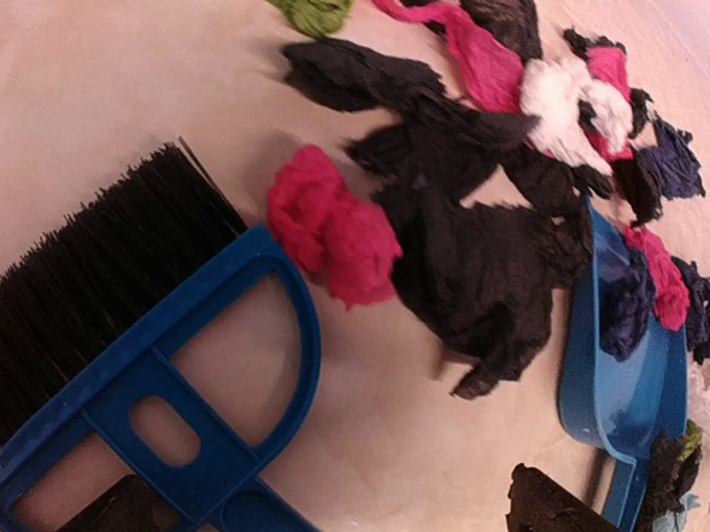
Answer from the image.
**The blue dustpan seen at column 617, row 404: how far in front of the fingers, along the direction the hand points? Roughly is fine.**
64 mm

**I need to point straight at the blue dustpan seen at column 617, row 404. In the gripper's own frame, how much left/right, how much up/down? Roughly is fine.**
Right by 141 mm, down by 37 mm

